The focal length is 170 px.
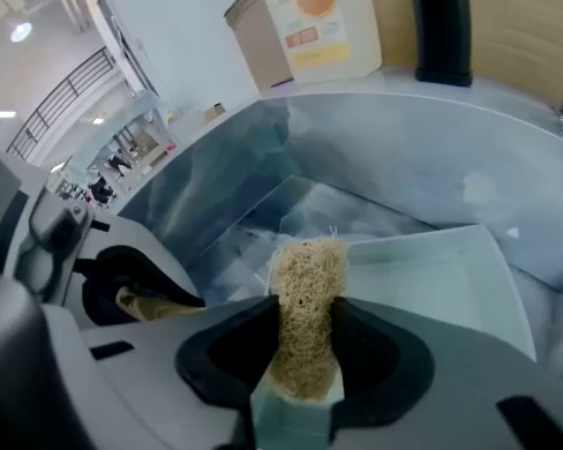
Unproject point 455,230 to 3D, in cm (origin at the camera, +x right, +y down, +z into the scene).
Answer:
(14.4, 0.7, 10.4)

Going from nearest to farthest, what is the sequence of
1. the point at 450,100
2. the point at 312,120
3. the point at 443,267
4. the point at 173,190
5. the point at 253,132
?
the point at 450,100
the point at 443,267
the point at 312,120
the point at 173,190
the point at 253,132

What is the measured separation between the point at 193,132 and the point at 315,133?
0.88 meters

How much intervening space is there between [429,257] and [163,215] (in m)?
0.29

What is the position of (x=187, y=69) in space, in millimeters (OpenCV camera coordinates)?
(-466, -699, 603)

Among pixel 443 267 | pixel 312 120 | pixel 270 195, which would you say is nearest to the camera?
pixel 443 267

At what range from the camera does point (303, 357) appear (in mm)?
89

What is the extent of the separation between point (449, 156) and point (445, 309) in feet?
0.41

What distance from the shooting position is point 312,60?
0.14 metres

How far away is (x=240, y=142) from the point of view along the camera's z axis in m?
0.22

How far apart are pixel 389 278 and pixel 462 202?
0.10 metres

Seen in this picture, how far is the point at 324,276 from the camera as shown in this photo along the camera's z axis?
0.10 metres

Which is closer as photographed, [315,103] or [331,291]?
[331,291]

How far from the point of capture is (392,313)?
6.4 cm

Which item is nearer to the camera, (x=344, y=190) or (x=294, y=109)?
(x=294, y=109)

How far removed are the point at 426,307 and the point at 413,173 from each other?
0.390 feet

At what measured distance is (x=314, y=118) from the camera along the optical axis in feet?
0.54

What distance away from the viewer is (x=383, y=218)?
18.1 centimetres

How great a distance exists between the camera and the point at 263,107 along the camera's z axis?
208mm

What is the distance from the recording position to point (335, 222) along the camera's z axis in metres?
0.20

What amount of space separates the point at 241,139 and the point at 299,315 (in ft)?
0.71

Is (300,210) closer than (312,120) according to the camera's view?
No

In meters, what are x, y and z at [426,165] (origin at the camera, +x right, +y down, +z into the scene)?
(0.116, -0.048, 0.107)
